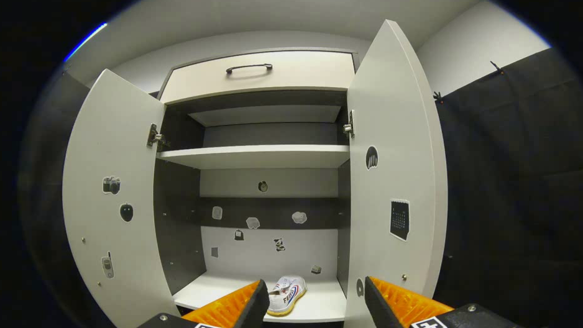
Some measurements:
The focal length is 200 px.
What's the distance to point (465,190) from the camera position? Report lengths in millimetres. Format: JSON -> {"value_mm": 695}
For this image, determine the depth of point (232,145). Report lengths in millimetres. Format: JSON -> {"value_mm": 714}
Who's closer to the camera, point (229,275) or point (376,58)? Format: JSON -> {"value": "point (376,58)"}
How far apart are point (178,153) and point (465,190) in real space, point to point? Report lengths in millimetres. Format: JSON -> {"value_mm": 1184}
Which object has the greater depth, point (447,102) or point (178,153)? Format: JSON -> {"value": "point (447,102)"}
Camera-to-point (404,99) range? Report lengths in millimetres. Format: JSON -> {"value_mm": 174}
